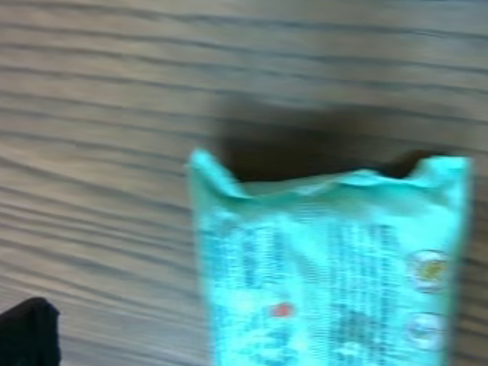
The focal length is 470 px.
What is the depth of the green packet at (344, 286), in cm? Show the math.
True span ≈ 7.4 cm
Edge pixels: (204, 283), (453, 289)
Apparent span = √((453 − 204)² + (289 − 283)²) = 249 px
Distance = focal length × true span ÷ apparent span = 470 × 7.4 ÷ 249 = 14.0 cm
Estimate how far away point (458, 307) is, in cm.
16.1
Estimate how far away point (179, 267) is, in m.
0.168
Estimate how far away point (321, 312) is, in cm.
14.0
